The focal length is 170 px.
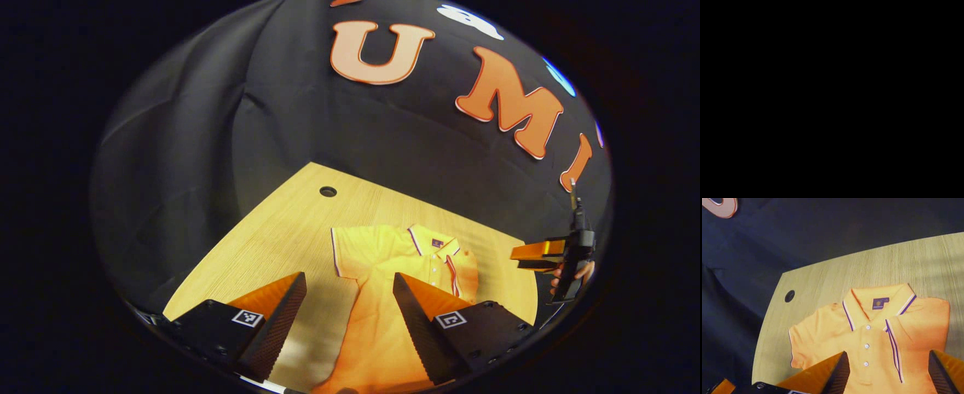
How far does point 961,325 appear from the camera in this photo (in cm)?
22.7

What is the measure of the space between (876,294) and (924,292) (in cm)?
11.0

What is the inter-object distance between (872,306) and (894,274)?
109 millimetres

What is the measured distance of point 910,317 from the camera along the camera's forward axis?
0.297m

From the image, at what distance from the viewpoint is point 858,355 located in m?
0.321

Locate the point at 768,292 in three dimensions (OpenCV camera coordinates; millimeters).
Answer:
(-306, -13, 748)

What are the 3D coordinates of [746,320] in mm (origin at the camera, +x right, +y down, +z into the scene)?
(-505, 157, 861)

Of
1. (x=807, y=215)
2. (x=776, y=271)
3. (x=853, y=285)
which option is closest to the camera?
(x=807, y=215)

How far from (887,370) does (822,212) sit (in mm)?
412

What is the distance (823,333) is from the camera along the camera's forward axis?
411 millimetres

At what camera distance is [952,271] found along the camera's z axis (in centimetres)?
28.8

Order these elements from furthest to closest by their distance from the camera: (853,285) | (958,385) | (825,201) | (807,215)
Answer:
(853,285) → (807,215) → (825,201) → (958,385)

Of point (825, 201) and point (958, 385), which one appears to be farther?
point (825, 201)

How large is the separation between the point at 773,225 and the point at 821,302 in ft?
0.966

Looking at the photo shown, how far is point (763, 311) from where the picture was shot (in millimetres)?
847

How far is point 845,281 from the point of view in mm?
471

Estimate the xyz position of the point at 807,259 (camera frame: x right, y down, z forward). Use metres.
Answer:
(-0.100, -0.148, 0.607)

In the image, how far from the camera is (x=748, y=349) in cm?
91.4

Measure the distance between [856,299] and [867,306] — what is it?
3.4 cm

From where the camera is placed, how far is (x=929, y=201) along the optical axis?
0.825ft

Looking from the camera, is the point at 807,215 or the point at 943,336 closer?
the point at 943,336

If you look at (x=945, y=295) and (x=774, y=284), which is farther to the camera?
(x=774, y=284)

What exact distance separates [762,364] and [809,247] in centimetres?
47.4
